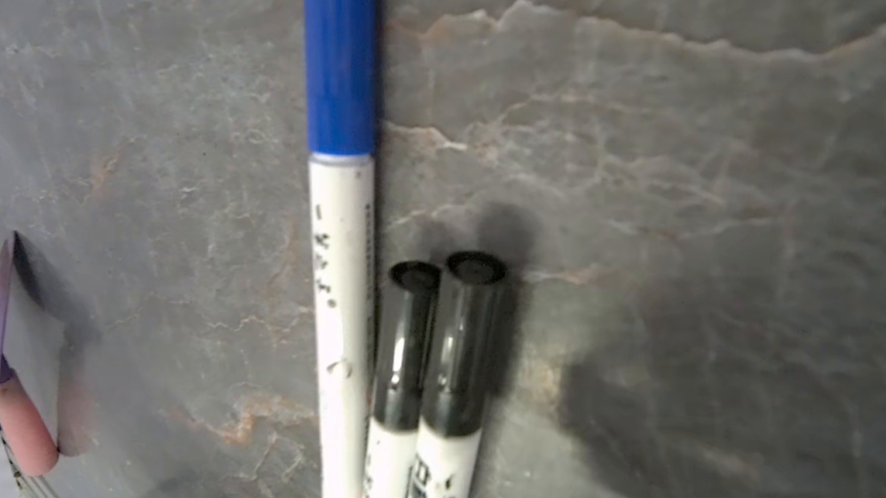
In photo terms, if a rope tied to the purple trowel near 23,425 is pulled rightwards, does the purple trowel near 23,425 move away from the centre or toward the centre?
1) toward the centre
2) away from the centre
1
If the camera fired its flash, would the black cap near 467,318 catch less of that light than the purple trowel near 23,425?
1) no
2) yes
1
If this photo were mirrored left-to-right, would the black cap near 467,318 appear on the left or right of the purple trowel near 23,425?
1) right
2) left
2
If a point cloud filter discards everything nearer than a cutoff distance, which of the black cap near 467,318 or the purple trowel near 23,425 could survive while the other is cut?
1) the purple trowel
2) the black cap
1
